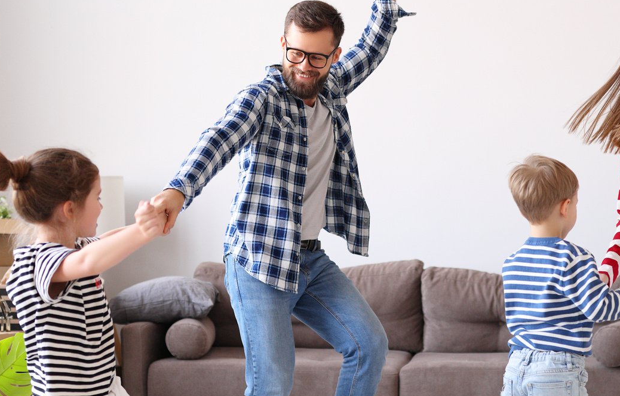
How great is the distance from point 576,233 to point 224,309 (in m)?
1.55

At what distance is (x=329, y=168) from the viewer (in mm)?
2912

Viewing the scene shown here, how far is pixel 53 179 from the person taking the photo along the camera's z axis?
2.12m

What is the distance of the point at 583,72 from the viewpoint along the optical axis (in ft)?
14.5

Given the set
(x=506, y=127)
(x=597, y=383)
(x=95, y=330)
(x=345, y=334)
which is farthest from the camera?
(x=506, y=127)

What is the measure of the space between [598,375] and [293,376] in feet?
3.70

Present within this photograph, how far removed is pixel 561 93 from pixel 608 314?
2370 mm

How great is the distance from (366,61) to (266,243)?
0.65 meters

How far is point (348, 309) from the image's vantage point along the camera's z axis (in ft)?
9.43

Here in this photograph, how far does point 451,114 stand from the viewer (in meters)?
4.53

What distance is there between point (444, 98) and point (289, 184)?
1.95 m

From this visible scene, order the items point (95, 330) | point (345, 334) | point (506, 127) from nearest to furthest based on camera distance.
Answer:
point (95, 330) < point (345, 334) < point (506, 127)

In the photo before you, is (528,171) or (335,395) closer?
(528,171)

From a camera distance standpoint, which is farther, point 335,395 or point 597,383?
point 597,383

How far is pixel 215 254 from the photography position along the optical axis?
15.6ft

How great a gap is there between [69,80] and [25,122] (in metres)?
0.29

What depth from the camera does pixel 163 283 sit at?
158 inches

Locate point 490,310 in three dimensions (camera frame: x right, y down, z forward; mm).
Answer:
(724, 450, 4033)

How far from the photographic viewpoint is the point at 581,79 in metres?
4.42

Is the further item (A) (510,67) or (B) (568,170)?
(A) (510,67)

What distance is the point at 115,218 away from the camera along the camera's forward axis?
4385 mm

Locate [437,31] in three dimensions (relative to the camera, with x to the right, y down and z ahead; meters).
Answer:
(0.57, -0.74, 4.55)

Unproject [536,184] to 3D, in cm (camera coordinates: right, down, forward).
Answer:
(50, -3, 225)
